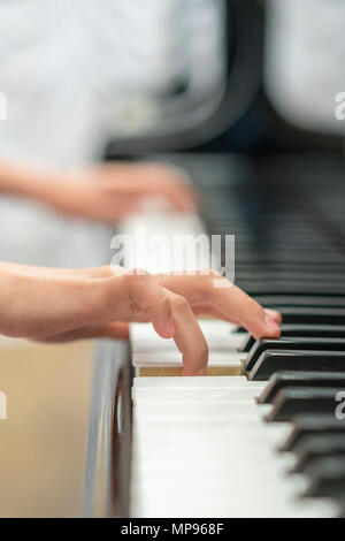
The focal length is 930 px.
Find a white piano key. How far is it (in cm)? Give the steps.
Pixel: (194, 395)
Edge pixels: (132, 395), (260, 393)
Size in the image = √((260 - 132)² + (395 - 393)²) = 128 px
Physical size ≈ 5.0 cm
Distance = focal length · physical size / size in the image = 930 · 5.0 / 128 = 36.3 cm
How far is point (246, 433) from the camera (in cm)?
33.4
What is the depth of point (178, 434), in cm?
33.3
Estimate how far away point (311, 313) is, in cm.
44.1
